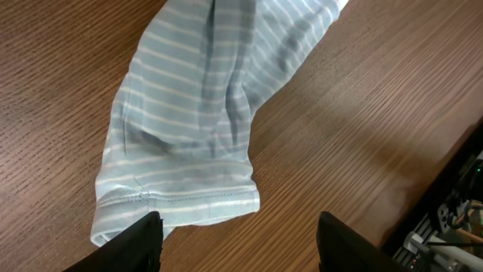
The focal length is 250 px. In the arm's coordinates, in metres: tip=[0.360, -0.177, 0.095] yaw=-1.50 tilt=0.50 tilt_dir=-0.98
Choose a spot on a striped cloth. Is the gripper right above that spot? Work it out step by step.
Striped cloth: at (225, 48)
Where the gripper would land: (187, 160)
Offset right in the image ≈ 0.036 m
Offset up in the image ≈ 0.079 m
Image right, in the arm's axes = (cos(yaw), sin(yaw)) = (cos(-1.50), sin(-1.50)) = (0.071, -0.997)
Image up, in the arm's axes = (-sin(yaw), cos(yaw)) = (0.997, 0.071)
Move = offset right · image right + offset up · image up = 0.036 · (0.071, -0.997) + 0.079 · (0.997, 0.071) = (0.081, -0.030) m
New position = tip + move = (0.360, -0.177) + (0.081, -0.030) = (0.441, -0.207) m
Distance to move = √(0.081² + (-0.030)²) = 0.086 m
Lined up (within 0.02 m)? 0.086 ≥ 0.02, so no
